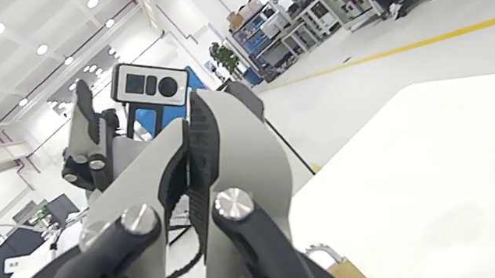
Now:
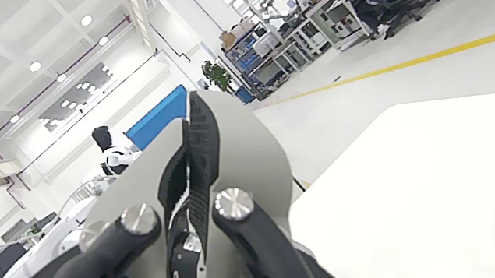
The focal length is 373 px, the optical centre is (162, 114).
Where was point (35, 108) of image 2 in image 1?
[43, 91]
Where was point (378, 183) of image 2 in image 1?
[395, 166]
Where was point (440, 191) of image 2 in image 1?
[461, 176]
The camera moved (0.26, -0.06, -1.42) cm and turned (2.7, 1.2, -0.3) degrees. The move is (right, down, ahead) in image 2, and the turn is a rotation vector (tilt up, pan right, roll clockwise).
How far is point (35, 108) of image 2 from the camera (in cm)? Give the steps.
Match in image 1: (43, 91)
Lens distortion: small
Corrected for the turn = (43, 91) rotated by (-2.7, -1.2, 0.3) degrees = (35, 108)
Disparity in x = 35 - 35 = 0 px, too small to triangulate
Estimated depth ≈ 637.7 cm
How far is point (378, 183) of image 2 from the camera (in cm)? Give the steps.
Match in image 1: (395, 166)
Lens distortion: too large to triangulate
Estimated depth ≈ 48.3 cm
